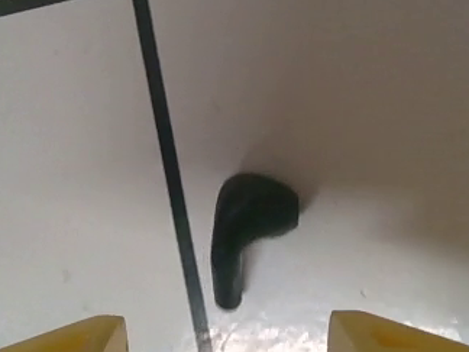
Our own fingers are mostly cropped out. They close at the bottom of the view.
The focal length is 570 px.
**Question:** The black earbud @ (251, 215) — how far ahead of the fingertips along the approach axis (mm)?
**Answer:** 29 mm

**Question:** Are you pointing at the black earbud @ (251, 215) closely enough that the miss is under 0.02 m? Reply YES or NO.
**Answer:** YES

